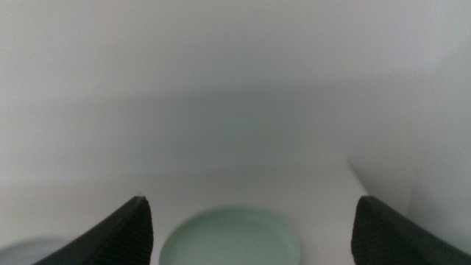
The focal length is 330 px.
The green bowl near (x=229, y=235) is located 407 millimetres from the end effector's fingertips.
